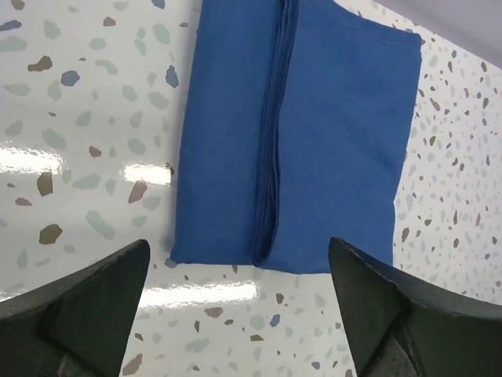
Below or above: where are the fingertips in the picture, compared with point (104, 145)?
below
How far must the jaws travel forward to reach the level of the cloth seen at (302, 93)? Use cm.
21.8 cm
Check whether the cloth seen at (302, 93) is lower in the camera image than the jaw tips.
no
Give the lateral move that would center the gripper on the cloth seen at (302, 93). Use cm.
6.0 cm to the right
